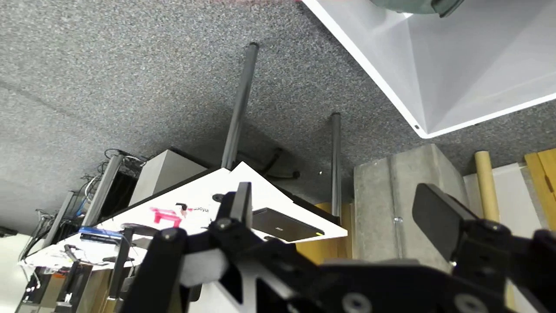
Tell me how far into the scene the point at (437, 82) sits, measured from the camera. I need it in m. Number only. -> 0.72
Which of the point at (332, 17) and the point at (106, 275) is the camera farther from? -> point at (106, 275)
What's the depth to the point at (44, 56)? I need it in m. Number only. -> 1.64
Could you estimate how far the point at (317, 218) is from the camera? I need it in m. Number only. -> 1.31
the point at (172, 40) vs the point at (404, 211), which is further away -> point at (404, 211)
